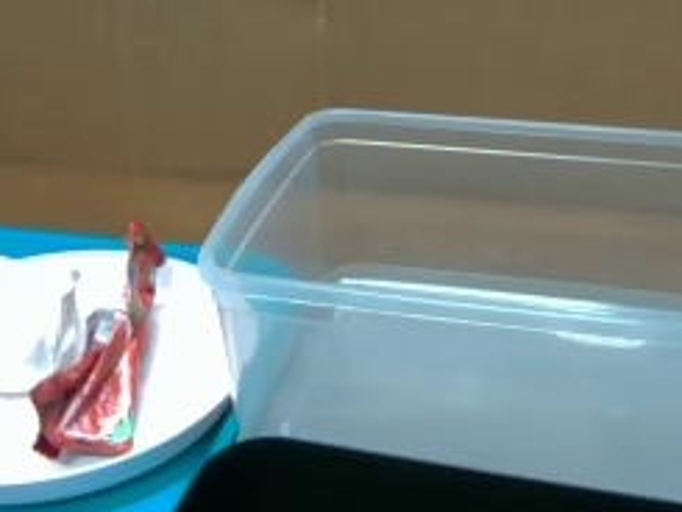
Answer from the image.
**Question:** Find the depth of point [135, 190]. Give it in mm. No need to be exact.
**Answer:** 654 mm.

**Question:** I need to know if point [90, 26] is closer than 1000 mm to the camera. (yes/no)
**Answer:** Yes.

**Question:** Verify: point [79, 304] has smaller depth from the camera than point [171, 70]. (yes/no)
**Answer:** Yes.

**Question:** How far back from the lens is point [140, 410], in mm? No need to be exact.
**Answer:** 416 mm.

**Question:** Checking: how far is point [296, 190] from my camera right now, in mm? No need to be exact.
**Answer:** 439 mm.

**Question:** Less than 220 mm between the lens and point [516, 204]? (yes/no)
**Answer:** No.

